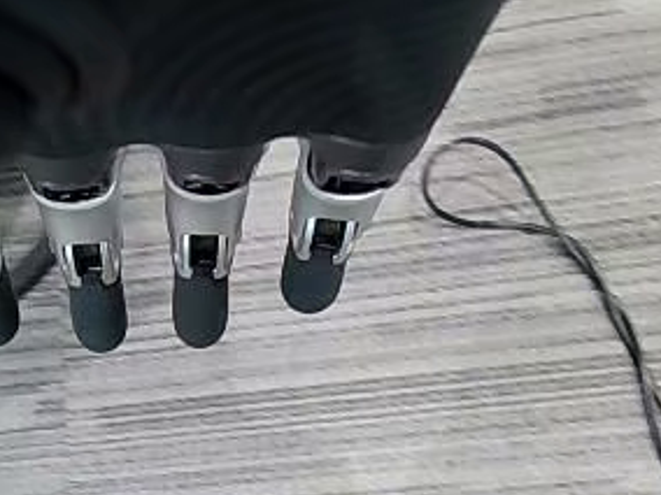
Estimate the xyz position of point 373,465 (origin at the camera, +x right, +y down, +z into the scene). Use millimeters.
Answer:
(38, 181, 614)

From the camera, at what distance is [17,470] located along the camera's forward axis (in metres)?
0.579

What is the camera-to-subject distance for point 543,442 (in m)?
0.633

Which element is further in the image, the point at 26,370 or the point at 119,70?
the point at 26,370

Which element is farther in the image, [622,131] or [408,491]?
[622,131]

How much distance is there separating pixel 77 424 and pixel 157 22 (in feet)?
1.923

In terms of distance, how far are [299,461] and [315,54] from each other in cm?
56.2

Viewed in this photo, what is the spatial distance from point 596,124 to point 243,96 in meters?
0.702

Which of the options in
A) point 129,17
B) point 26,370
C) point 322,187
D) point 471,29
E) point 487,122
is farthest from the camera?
point 487,122

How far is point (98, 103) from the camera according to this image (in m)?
0.078

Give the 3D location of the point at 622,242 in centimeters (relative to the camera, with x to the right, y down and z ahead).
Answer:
(24.1, 0.2, 70.8)

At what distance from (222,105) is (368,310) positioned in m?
0.575

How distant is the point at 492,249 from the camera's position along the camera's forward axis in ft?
2.242

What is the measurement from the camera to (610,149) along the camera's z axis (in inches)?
28.97

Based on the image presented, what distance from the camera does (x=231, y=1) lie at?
7.0 cm

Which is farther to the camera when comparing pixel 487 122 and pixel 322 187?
pixel 487 122

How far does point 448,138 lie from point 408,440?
0.913ft

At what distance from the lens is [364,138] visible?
0.361 ft

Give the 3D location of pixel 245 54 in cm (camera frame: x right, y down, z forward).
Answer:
(-0.9, -1.9, 7.8)

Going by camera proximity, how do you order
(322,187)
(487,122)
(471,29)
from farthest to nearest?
(487,122) > (322,187) > (471,29)

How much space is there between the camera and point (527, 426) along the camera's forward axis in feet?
2.088

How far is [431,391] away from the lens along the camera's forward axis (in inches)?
25.14

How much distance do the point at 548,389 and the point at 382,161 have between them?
0.558 meters
